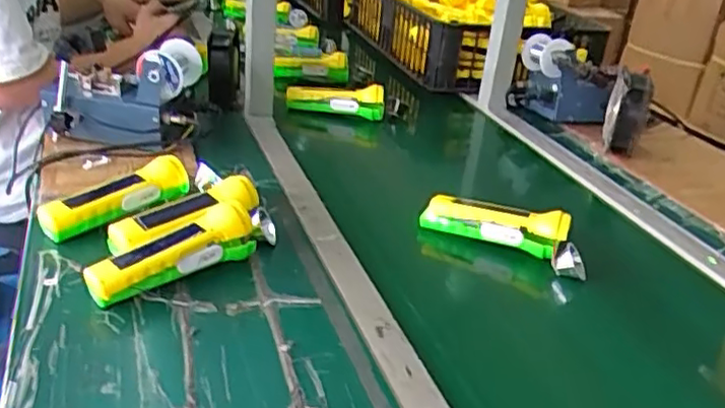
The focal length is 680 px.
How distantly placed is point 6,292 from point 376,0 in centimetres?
112.9

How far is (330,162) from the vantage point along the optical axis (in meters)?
1.180

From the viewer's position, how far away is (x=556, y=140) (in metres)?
1.165

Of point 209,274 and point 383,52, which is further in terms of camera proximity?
point 383,52

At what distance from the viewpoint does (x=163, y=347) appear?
1.931 ft

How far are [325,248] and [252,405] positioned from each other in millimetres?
246

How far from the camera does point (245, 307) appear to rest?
0.639m

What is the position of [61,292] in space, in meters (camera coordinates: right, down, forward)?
(-0.287, 0.085, 0.646)

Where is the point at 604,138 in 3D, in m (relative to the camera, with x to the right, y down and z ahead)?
(0.400, -0.108, 1.121)

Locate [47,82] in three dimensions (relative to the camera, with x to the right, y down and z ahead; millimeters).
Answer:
(-443, -171, 953)

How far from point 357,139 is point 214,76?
24.9 cm

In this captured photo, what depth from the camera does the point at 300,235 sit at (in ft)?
2.523

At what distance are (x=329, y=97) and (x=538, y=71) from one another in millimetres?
373

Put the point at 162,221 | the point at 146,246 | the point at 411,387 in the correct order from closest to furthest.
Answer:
the point at 411,387, the point at 146,246, the point at 162,221

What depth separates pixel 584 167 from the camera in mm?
1039

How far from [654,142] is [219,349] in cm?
85.7

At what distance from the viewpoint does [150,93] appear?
868 mm

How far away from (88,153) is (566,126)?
769 mm

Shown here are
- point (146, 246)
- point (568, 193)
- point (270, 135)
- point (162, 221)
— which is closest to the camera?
point (146, 246)

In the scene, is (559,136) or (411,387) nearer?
(411,387)

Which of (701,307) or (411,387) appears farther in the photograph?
(701,307)

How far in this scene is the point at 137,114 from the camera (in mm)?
881

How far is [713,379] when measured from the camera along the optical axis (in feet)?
2.444
